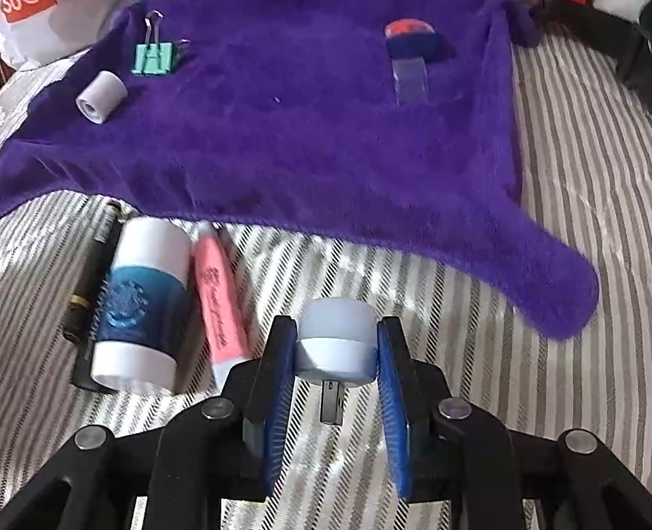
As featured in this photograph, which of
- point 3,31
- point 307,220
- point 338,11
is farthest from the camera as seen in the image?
point 3,31

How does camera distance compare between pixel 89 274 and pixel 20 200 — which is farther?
pixel 20 200

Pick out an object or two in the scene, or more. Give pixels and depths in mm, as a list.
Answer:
- white tape roll (101, 94): 259 mm
- purple towel (288, 127): 233 mm
- white-blue bottle (145, 305): 159 mm
- red-blue eraser (412, 38): 237 mm
- green binder clip (154, 55): 286 mm
- pink tube (219, 298): 177 mm

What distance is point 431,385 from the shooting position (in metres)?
0.093

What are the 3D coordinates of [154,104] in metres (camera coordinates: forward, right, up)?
(0.272, -0.128, 0.115)

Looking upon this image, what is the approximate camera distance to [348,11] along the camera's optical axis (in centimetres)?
27.4

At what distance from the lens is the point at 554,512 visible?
0.194 ft

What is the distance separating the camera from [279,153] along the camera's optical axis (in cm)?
22.4

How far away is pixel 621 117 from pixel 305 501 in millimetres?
280

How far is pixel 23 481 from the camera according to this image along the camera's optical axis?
0.493 feet

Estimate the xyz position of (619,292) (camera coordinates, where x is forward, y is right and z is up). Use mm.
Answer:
(158, 134, -16)

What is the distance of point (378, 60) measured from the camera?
0.255 metres

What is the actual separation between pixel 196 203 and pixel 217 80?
4.96 inches

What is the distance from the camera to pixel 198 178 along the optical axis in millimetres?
185

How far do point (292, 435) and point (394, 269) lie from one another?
83mm

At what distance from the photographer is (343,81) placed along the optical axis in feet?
0.813

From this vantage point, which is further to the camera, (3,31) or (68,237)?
(3,31)

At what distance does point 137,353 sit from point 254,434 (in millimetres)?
94
